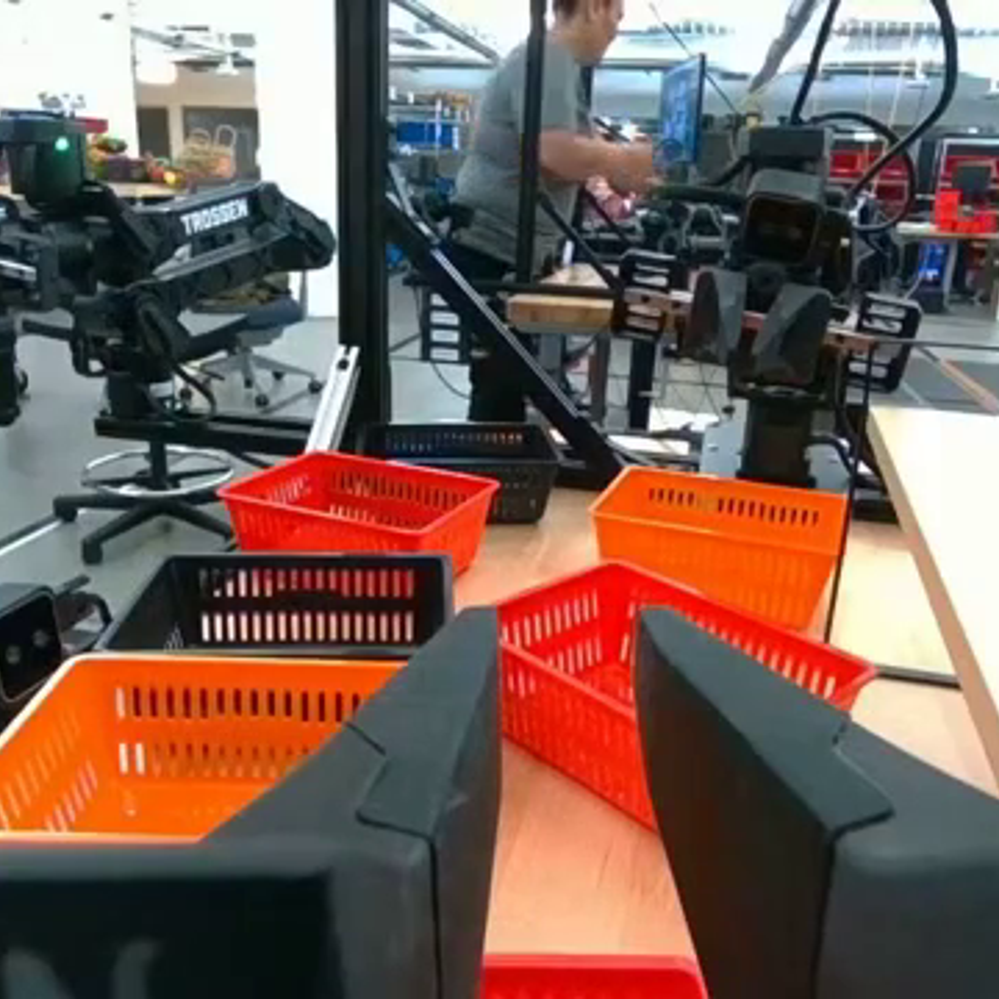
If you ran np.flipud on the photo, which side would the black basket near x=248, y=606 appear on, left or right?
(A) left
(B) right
(A)
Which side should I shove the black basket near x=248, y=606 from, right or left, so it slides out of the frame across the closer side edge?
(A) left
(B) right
(B)
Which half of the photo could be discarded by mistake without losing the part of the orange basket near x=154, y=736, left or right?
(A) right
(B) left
(A)
